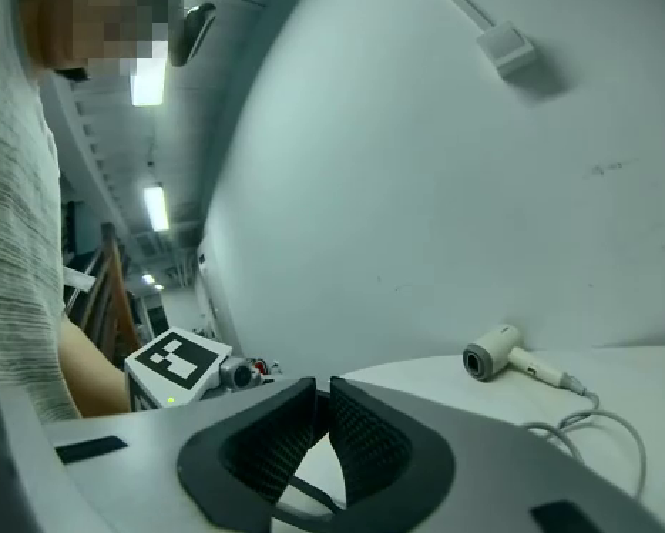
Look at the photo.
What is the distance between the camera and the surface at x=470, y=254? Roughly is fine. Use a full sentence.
The camera is separated from the surface at x=470, y=254 by 42 cm.
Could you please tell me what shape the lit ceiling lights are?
Long and rectangular
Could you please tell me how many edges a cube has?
Twelve edges
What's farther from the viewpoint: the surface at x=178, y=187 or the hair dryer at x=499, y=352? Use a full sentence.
Between the surface at x=178, y=187 and the hair dryer at x=499, y=352, the one lying at greater depth is the surface at x=178, y=187.
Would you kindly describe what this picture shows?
A wide-angle view past a gripper's dark jaws shows a hair dryer with a cord on a white table by a pale wall, with a person holding a device with a black-and-white marker on the left.
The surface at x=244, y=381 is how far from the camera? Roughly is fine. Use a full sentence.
The surface at x=244, y=381 is at a depth of 16 cm.
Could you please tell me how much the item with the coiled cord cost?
The photo can't tell me its price.
